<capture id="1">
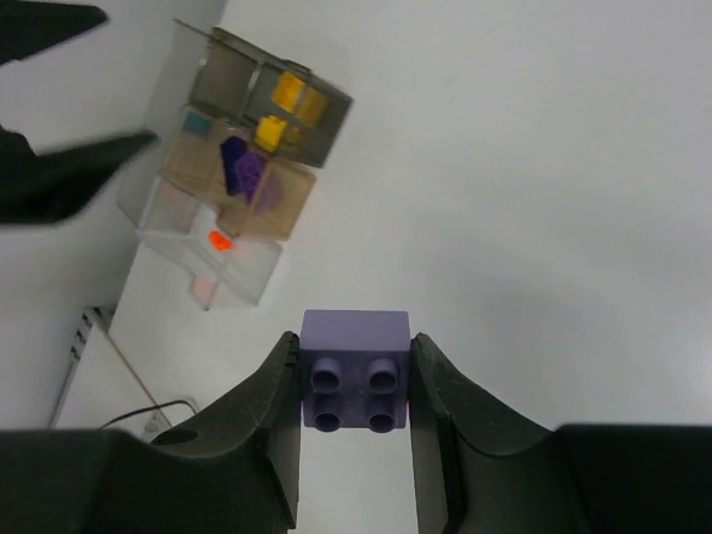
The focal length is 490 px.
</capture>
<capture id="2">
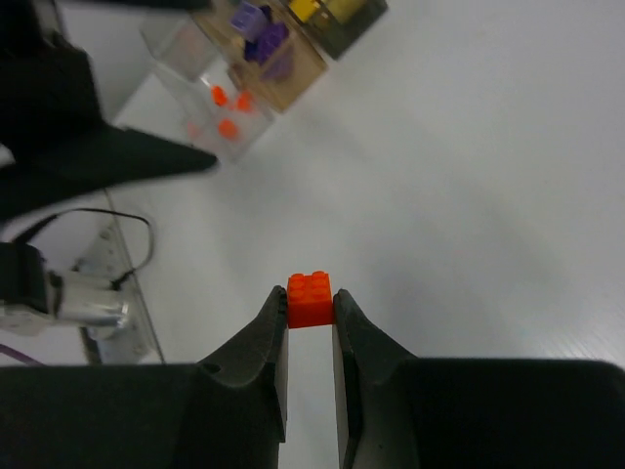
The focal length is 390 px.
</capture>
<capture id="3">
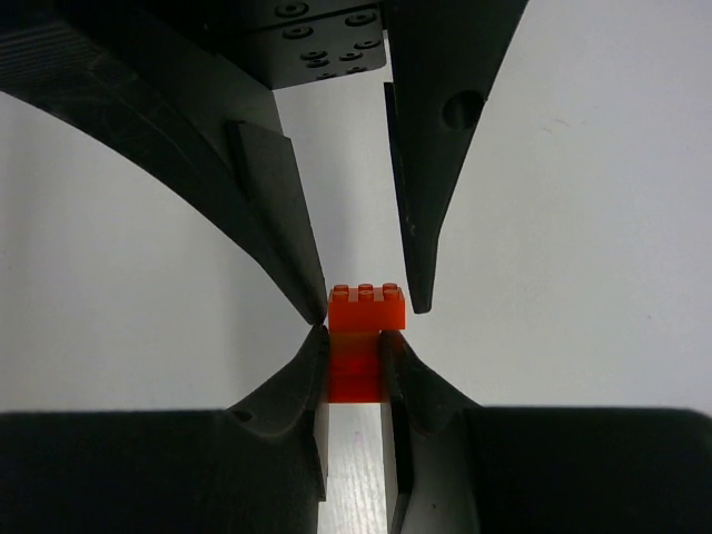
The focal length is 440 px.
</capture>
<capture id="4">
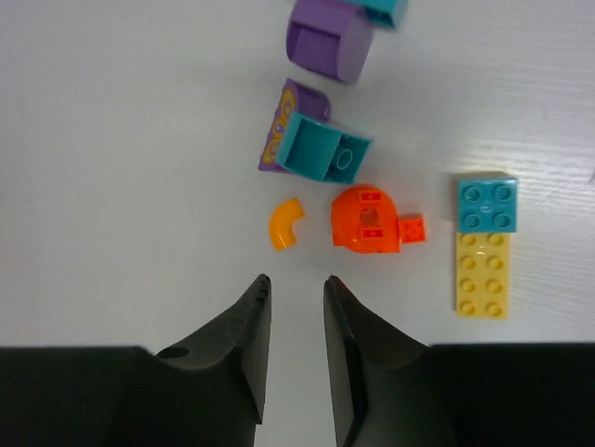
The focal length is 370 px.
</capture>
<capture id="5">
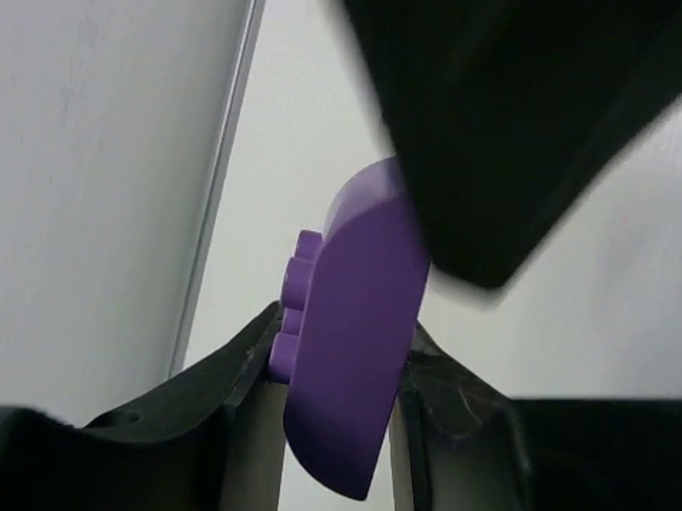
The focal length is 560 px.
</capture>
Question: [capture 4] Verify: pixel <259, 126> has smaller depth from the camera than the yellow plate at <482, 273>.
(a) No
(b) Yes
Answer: a

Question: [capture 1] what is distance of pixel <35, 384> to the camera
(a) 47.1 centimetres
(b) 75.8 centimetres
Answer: b

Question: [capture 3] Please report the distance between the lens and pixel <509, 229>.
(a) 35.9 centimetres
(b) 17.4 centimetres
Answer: a

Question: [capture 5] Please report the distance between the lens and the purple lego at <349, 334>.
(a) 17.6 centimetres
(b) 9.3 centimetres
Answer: b

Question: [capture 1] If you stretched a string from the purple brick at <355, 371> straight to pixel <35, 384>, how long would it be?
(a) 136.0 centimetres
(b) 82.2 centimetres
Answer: b

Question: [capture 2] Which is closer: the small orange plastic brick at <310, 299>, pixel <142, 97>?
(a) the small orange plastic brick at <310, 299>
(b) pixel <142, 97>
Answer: a

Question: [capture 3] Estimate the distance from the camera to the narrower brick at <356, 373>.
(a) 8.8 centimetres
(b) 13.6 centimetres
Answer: b

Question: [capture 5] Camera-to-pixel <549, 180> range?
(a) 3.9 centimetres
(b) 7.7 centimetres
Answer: b

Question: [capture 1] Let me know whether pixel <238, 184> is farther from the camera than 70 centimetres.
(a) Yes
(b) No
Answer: b

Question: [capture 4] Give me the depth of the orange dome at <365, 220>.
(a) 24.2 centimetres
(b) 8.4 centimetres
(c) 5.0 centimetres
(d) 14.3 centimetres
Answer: a

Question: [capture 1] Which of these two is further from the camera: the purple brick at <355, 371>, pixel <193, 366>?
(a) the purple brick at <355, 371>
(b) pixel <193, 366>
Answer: b

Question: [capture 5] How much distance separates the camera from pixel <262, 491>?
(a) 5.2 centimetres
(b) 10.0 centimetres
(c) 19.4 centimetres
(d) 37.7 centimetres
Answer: b

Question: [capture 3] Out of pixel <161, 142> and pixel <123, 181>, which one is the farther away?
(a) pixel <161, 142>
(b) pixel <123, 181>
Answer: b

